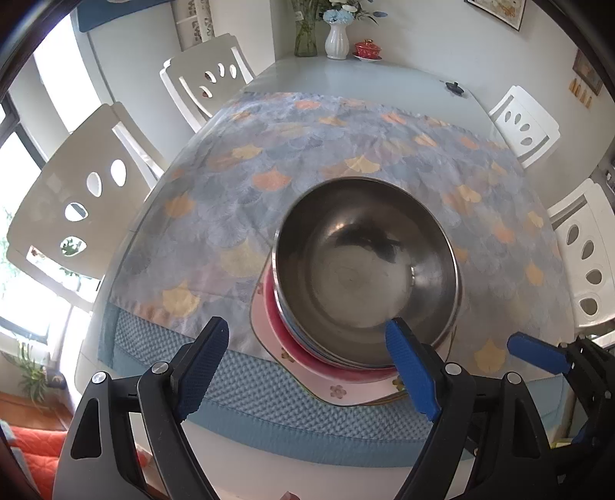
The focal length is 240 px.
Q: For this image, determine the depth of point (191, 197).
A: 31.7cm
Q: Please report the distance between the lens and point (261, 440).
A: 17.8cm
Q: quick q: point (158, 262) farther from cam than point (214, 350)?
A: yes
